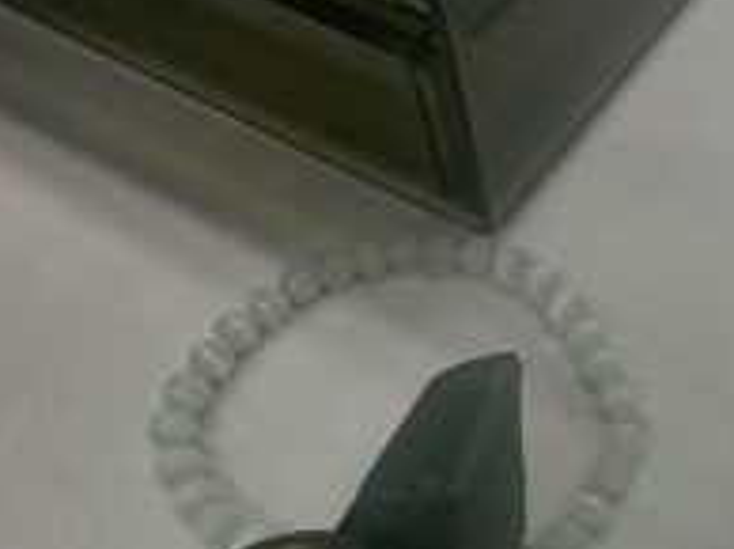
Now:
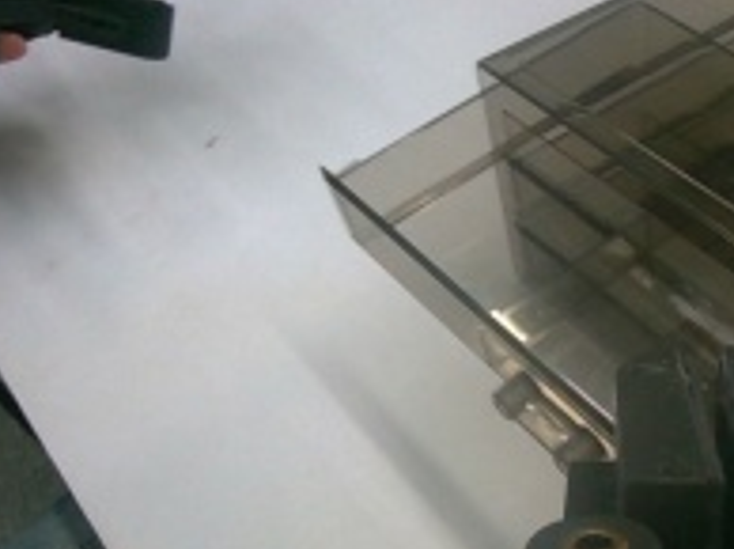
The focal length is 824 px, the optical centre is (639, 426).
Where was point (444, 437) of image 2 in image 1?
out of view
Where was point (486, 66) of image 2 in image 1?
out of view
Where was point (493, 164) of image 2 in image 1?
out of view
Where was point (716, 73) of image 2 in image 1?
out of view
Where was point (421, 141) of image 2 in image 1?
out of view
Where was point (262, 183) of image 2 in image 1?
out of view
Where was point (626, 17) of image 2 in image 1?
out of view
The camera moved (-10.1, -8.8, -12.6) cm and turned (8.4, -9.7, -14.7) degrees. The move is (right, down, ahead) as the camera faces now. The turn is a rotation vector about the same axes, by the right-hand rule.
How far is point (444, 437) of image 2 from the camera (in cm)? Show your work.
Match in image 1: out of view, so can't triangulate
Depth ~ 31.2 cm
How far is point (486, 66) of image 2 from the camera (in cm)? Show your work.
Match in image 1: out of view, so can't triangulate
Depth ~ 27.1 cm
